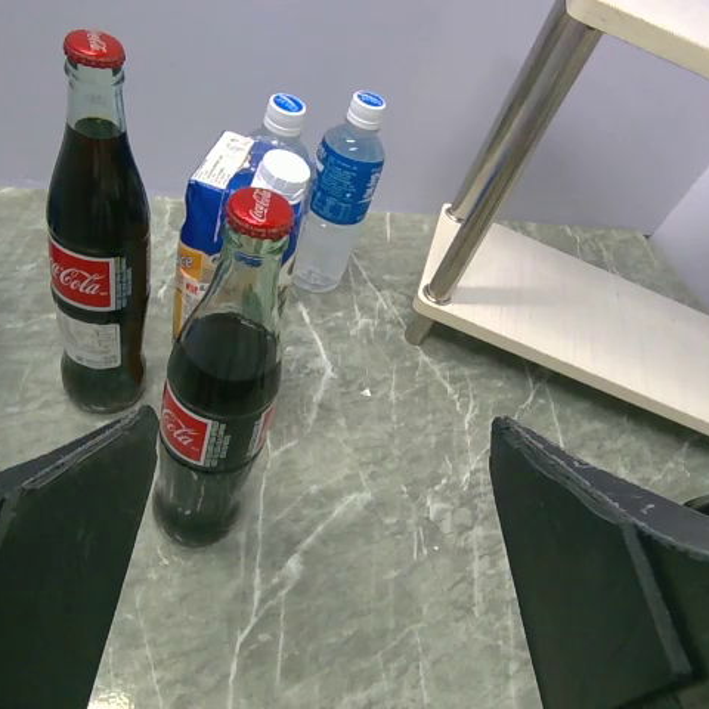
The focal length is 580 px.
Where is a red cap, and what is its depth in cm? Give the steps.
Location: (89, 48)
Endpoints: (64, 48), (123, 48)
Span in pixels = 123 - 64 = 59 px
Actual span ~ 2.7 cm
Depth = focal length * actual span / span in pixels = 580 * 2.7 / 59 = 26.5 cm
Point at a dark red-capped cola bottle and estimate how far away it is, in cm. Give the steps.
Location: (223, 370)
Endpoints: (170, 356), (280, 378)
Span in pixels = sqrt((280 - 170)**2 + (378 - 356)**2) = 112 px
Actual span ~ 5.6 cm
Depth = focal length * actual span / span in pixels = 580 * 5.6 / 112 = 29.0 cm
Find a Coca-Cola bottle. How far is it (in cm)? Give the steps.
Location: (99, 213)
Endpoints: (48, 220), (148, 220)
Span in pixels = 148 - 48 = 100 px
Actual span ~ 5.6 cm
Depth = focal length * actual span / span in pixels = 580 * 5.6 / 100 = 32.5 cm
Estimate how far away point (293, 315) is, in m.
0.602
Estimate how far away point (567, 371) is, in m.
0.585
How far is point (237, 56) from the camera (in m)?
0.569
